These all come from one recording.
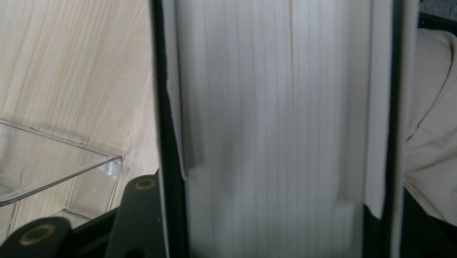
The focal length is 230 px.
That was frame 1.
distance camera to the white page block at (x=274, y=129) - 6 cm
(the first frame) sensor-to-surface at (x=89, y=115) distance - 25 cm
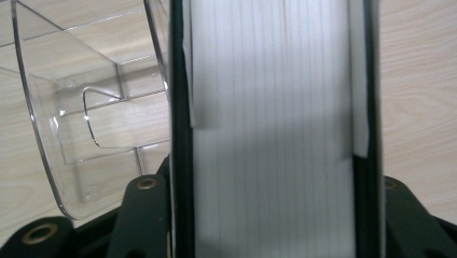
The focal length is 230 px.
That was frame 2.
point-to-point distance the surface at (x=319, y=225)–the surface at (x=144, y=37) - 26 cm
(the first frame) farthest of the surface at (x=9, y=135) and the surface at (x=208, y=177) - the surface at (x=9, y=135)
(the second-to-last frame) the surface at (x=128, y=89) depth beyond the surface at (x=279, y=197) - 19 cm
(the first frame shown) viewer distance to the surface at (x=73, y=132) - 25 cm
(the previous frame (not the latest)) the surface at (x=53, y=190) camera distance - 26 cm
